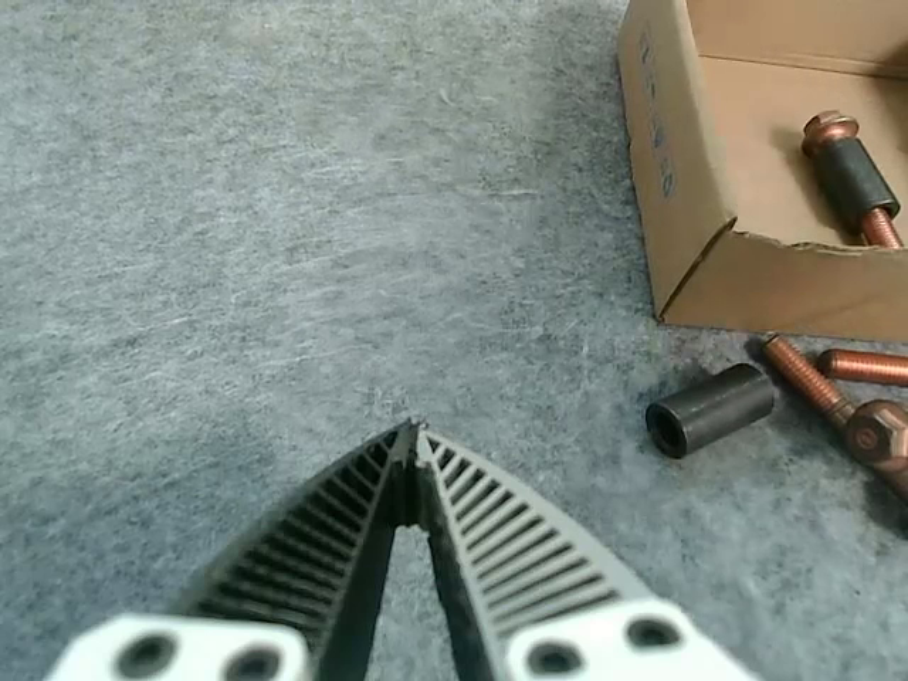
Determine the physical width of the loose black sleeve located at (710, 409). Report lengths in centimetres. 1.7 centimetres
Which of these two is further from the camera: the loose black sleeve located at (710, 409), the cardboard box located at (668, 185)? the cardboard box
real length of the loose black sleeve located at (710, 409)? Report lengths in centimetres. 3.9 centimetres
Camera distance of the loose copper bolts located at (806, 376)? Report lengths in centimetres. 20.3 centimetres
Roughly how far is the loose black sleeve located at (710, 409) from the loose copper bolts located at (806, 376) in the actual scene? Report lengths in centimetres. 4.2 centimetres
